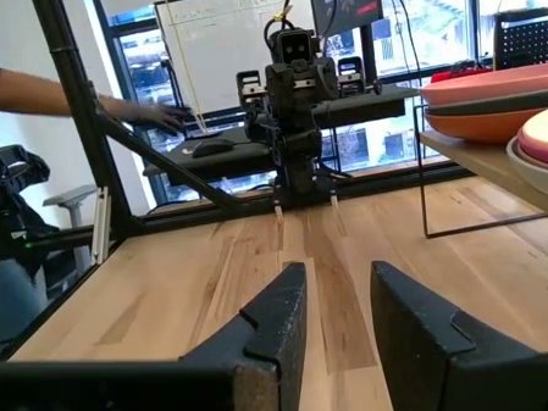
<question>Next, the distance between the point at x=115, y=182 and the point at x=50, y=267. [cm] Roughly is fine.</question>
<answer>About 22 cm, straight-line.</answer>
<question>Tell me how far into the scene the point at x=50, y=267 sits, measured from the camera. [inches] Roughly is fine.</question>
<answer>Its depth is about 32 in.</answer>
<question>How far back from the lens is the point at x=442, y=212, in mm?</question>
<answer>I'd say 611 mm.</answer>
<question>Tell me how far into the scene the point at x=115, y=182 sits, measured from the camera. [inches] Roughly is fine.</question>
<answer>I'd estimate 30 in.</answer>
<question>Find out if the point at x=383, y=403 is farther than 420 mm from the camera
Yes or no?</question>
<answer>No</answer>
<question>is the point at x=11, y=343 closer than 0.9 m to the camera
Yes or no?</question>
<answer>Yes</answer>
